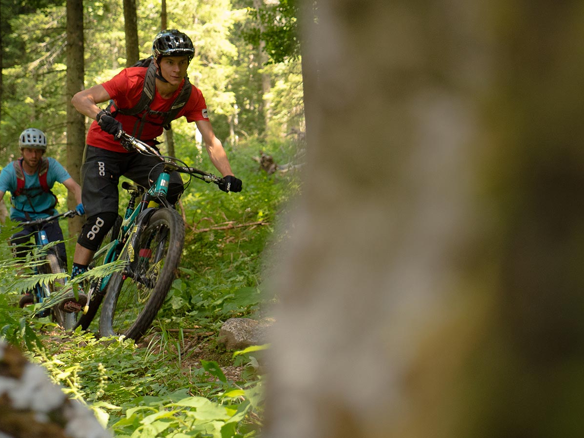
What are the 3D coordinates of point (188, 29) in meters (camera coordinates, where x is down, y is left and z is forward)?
(-10.67, 5.83, 34.50)

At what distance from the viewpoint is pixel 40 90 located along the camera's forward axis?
81.0 ft

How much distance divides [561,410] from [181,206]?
8.74 m

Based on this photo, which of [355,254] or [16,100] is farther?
[16,100]

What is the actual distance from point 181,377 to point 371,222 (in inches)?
126

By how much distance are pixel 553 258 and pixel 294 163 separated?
1.70 m

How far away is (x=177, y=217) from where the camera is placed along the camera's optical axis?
507 cm

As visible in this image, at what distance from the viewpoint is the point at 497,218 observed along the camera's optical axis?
0.67 metres

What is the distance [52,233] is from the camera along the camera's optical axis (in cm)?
813

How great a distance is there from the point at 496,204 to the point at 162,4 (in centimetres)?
1335

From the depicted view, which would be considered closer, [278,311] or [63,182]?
[278,311]

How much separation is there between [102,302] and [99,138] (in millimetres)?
1622

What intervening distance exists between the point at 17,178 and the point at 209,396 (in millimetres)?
6257

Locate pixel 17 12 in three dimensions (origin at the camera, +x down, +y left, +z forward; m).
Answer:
(-7.34, 9.74, 22.04)

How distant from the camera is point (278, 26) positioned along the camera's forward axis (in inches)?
383

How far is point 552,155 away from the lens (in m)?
0.64

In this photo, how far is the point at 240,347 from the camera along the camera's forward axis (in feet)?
14.8

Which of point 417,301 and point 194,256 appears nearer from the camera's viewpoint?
point 417,301

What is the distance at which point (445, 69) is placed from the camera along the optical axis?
70 centimetres

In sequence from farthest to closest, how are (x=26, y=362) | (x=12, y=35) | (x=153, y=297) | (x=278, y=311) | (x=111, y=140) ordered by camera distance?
(x=12, y=35) > (x=111, y=140) > (x=153, y=297) > (x=26, y=362) > (x=278, y=311)

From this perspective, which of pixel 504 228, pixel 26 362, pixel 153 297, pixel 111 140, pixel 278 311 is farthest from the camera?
pixel 111 140

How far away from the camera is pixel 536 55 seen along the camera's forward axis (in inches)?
25.4

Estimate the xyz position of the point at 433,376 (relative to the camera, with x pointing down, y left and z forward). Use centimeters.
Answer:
(18, -16, 68)
